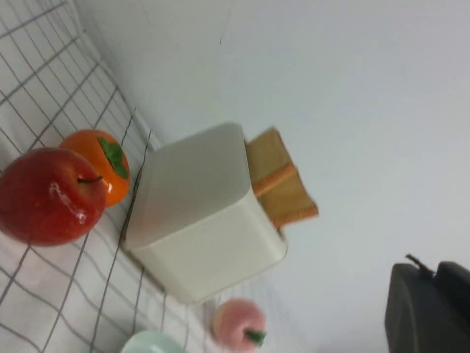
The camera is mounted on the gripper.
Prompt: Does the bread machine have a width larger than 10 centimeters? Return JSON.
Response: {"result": true}

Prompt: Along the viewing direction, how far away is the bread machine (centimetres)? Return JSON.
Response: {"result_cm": 46.6}

